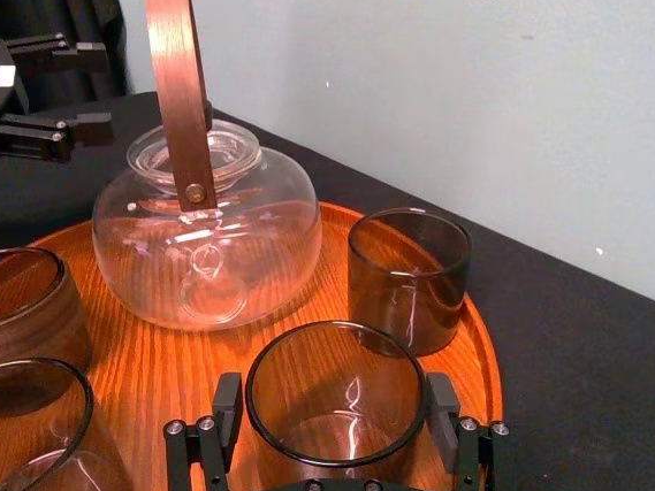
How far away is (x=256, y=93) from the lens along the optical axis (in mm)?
591

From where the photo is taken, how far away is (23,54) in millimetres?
295

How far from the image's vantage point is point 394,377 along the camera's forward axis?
184mm

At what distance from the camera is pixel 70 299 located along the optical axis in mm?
228

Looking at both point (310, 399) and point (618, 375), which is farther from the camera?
point (618, 375)

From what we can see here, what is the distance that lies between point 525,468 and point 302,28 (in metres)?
0.445

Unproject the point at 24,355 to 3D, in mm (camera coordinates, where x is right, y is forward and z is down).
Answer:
(-143, 209, 52)

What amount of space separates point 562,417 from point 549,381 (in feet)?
0.076

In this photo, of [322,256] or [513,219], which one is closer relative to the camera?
[322,256]

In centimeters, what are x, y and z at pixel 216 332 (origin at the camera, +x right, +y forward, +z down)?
(-6.7, 27.2, 5.3)

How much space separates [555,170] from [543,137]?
0.083ft

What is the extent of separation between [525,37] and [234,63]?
404mm

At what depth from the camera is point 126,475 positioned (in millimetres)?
188

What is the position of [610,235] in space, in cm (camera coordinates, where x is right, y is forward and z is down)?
(19.5, 31.4, -0.7)

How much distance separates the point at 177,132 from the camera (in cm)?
20.5

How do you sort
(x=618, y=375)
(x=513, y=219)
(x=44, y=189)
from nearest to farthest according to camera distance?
(x=618, y=375)
(x=513, y=219)
(x=44, y=189)

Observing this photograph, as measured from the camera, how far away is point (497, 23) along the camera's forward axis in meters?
0.321

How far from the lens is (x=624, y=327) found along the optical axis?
0.900ft

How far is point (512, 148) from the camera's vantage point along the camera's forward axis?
346mm

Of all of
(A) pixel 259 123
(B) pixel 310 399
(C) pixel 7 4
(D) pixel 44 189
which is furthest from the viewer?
(C) pixel 7 4

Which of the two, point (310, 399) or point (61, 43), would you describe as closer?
point (310, 399)

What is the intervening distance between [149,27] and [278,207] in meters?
0.111

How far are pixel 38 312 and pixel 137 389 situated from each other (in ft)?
0.211
